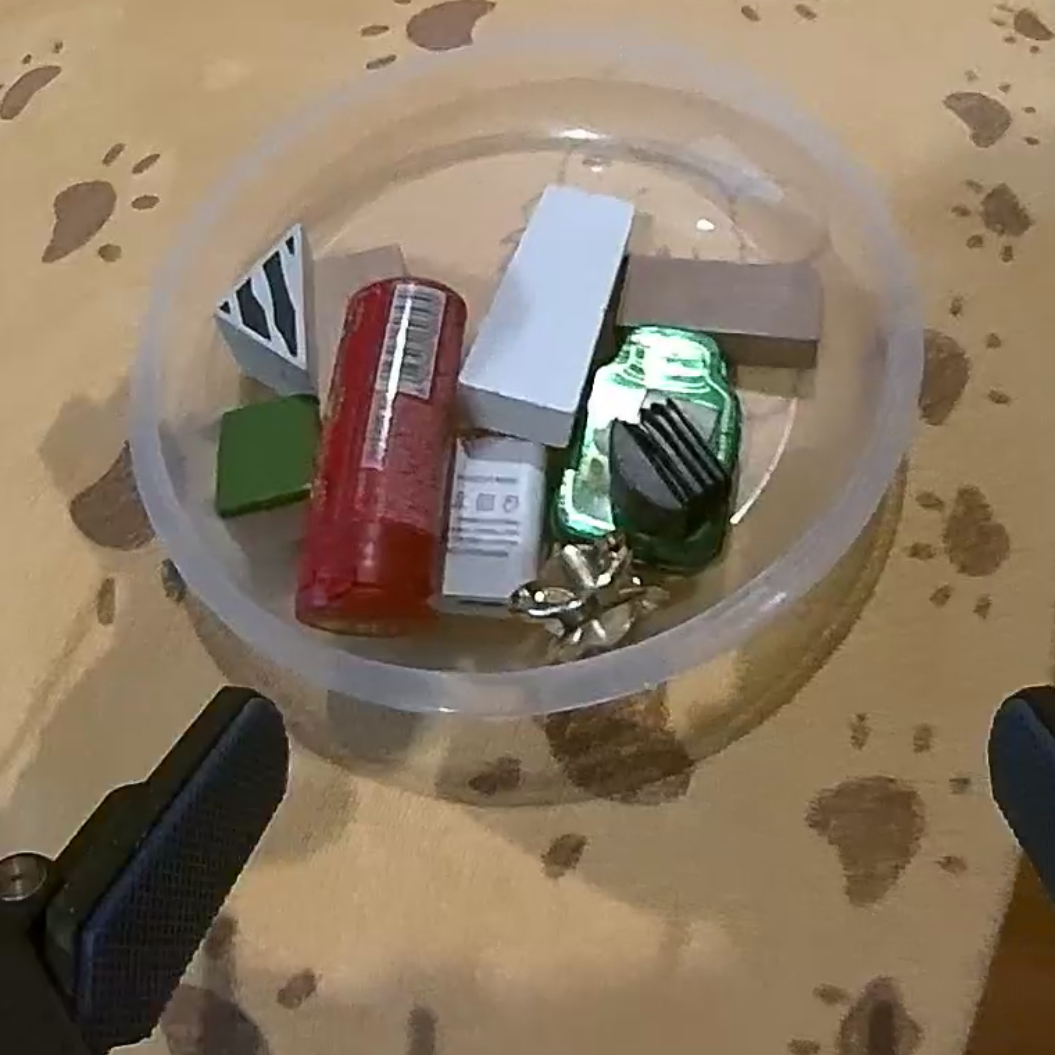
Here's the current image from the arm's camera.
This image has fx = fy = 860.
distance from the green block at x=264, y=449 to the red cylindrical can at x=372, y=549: 0.05 metres
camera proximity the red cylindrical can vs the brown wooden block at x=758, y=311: the red cylindrical can
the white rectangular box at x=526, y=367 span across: 0.03 metres
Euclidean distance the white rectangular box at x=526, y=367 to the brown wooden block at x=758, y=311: 0.07 metres
